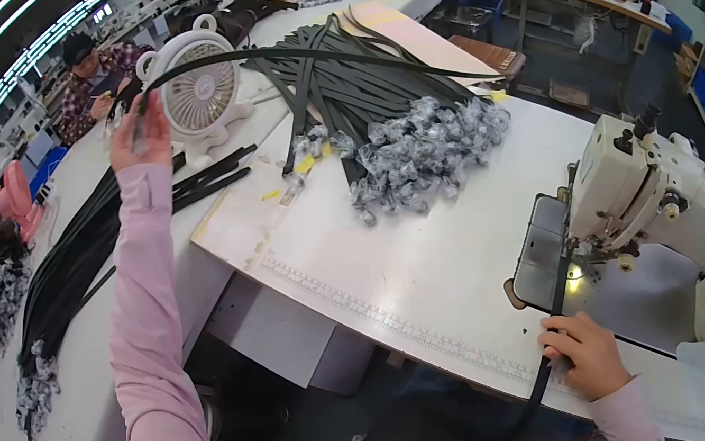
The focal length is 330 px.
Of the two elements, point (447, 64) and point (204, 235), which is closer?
point (204, 235)

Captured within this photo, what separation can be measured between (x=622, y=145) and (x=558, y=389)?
284 millimetres

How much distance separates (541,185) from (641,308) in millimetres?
255

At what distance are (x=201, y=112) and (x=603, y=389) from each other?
2.549ft

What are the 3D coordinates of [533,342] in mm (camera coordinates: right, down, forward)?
(217, 146, 326)

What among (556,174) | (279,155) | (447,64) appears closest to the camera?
(556,174)

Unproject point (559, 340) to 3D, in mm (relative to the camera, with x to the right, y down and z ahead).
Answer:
(231, 133, 291)

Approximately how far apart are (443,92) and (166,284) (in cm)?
50.3

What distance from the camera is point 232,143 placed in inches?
25.65

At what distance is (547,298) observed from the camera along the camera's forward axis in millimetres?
353

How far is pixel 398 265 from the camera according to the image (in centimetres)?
42.1

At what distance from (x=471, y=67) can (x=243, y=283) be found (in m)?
0.74

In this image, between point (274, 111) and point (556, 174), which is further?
point (274, 111)

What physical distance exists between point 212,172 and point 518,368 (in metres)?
0.61

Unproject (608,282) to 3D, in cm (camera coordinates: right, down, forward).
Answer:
(34.9, 8.1, 33.5)

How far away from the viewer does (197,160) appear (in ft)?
2.00

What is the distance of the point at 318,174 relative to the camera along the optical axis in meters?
0.53

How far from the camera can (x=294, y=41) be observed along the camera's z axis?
2.737 ft

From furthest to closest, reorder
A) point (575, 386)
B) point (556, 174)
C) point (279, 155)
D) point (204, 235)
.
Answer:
point (279, 155)
point (204, 235)
point (556, 174)
point (575, 386)

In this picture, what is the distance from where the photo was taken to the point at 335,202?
0.50 metres

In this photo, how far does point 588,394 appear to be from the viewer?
10.14 inches

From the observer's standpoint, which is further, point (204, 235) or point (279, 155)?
point (279, 155)

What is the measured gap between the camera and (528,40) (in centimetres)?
167.8
